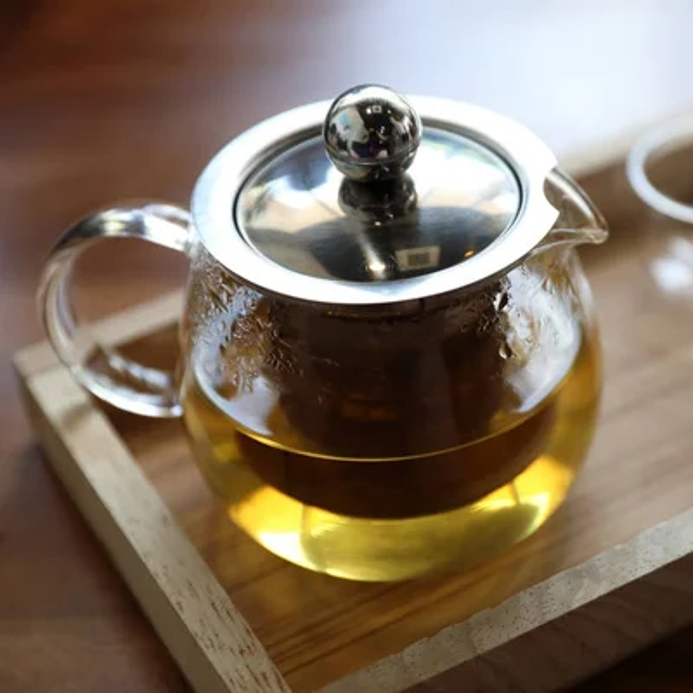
the teapot handle at (80, 342) width across (millimetres)	46
the glass teapot at (368, 330) physical width (millimetres)	144
required jaw opening for the lid knob at (371, 134) (millimetres)	25
the stainless steel lid at (376, 200) major axis length (millimetres)	90
